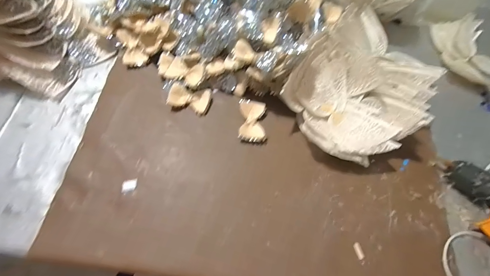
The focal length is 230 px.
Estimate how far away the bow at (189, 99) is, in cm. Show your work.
Edge pixels: (168, 92), (210, 103)
True size ≈ 9.0 cm
Size in pixels = sqrt((210 - 168)^2 + (103 - 92)^2) = 43 px
Distance from the camera = focal length * true size / size in pixels = 230 * 9.0 / 43 = 48.1 cm
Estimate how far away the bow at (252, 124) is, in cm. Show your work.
Edge pixels: (253, 100), (251, 142)
True size ≈ 8.6 cm
Size in pixels = sqrt((253 - 251)^2 + (142 - 100)^2) = 42 px
Distance from the camera = focal length * true size / size in pixels = 230 * 8.6 / 42 = 47.1 cm
